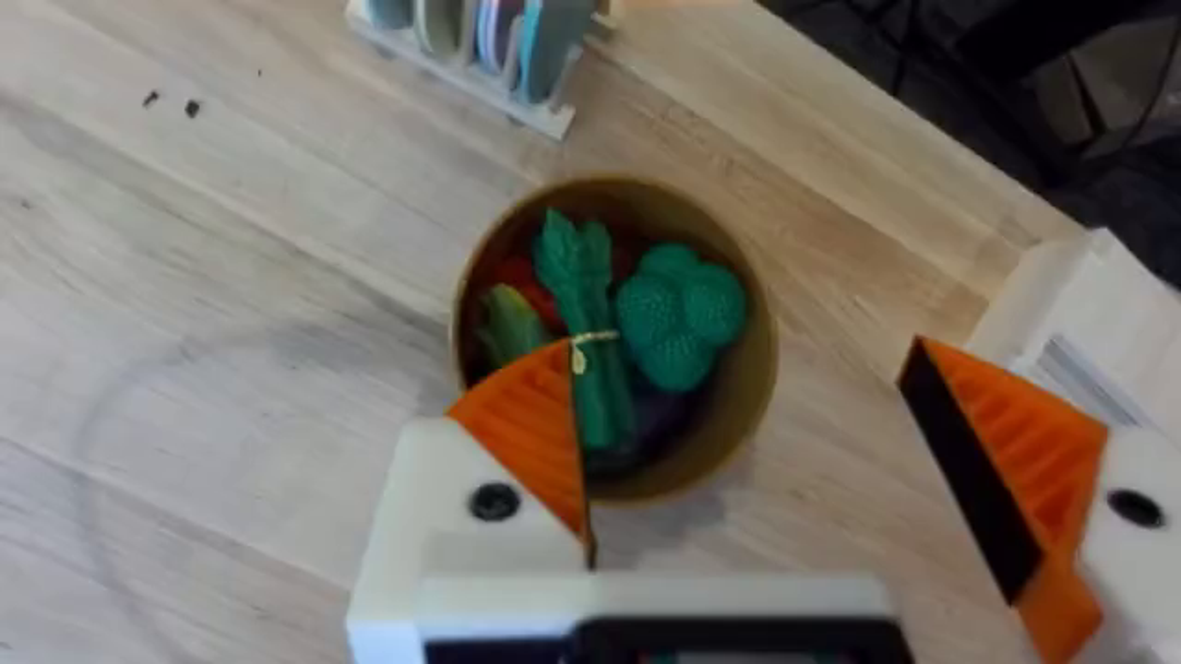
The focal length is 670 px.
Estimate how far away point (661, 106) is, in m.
0.40
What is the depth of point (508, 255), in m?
0.30
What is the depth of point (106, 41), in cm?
32.8
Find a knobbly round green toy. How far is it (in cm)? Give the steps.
Location: (683, 297)
Opposite edges: (637, 364), (714, 265)
Span in the image = √((714 - 637)² + (364 - 265)²) = 125 px
True span ≈ 5.4 cm
Depth = focal length · true span / span in the image = 670 · 5.4 / 125 = 28.9 cm
